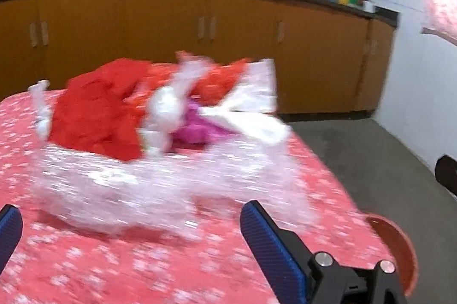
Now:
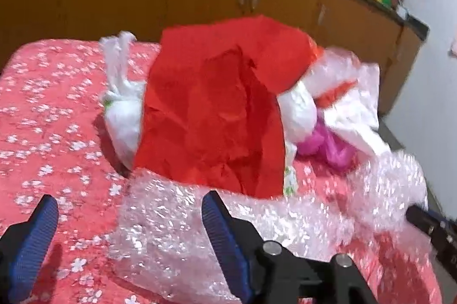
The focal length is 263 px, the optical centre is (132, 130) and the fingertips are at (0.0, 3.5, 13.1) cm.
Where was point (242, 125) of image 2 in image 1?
[104, 120]
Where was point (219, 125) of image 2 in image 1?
[88, 122]
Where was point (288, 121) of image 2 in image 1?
[153, 116]
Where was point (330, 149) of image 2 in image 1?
[209, 135]
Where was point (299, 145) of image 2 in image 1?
[173, 133]
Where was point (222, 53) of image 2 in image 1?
[92, 82]
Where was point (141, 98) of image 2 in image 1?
[51, 116]
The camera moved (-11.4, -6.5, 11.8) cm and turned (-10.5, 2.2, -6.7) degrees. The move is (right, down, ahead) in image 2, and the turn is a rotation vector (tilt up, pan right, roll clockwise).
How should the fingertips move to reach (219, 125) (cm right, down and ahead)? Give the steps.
In image 1: (88, 122)
Lens distortion: small
With the camera's turn undone = (88, 122) rotated by (10.5, -2.2, 6.7) degrees = (80, 67)
Parallax in x = 80 - 219 = -139 px
Pixels from centre = 80 - 132 = -52 px
Depth = (focal length * move right - pixels from centre * move ahead) / parallax = (263 * (-11.4) - (-52) * 11.8) / (-139) = (-2998.2 - (-613.6)) / (-139) = -2384.6 / (-139) = 17.2 cm
Right of the camera ~ 5.9 cm
Down from the camera ~ -0.3 cm
Offset = (right, down, depth) - fingertips = (5.9, -0.3, 17.2) - (0.0, 3.5, 13.1) = (5.9, -3.8, 4.1) cm
If I closed now, would that point be between the fingertips? no
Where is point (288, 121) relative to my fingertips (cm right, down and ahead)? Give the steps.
In image 1: (153, 116)
Lens distortion: too large to triangulate
Depth by eye ~ 20.2 cm
Right of the camera ~ 13.7 cm
Down from the camera ~ -0.7 cm
Offset = (right, down, depth) - fingertips = (13.7, -0.7, 20.2) - (0.0, 3.5, 13.1) = (13.7, -4.2, 7.1) cm
If I closed now, would that point be between the fingertips? no
